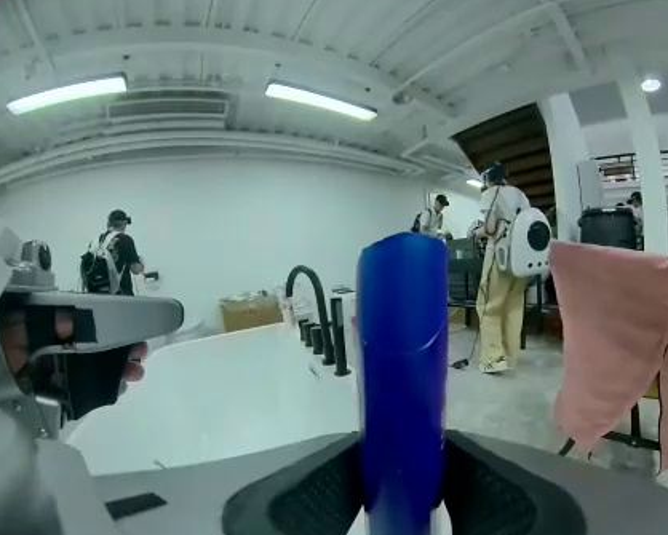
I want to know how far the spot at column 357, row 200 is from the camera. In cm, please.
405.8 centimeters

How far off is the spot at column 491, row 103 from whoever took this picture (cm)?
221.7 centimeters

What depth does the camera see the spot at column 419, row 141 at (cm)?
339.2 centimeters

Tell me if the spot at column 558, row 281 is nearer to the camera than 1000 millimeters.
yes

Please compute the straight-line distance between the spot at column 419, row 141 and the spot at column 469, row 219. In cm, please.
274.6 centimeters

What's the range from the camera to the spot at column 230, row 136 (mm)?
2829 millimeters

